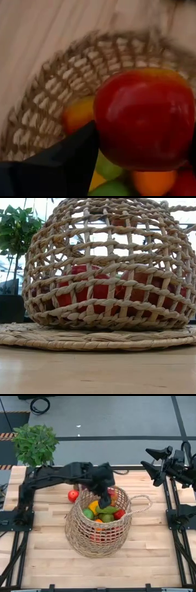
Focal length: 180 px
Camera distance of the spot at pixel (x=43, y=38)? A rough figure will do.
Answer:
16 in or so.
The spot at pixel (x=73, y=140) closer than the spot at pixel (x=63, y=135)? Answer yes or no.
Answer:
yes
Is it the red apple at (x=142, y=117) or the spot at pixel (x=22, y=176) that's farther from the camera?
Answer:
The red apple at (x=142, y=117) lies farther out.
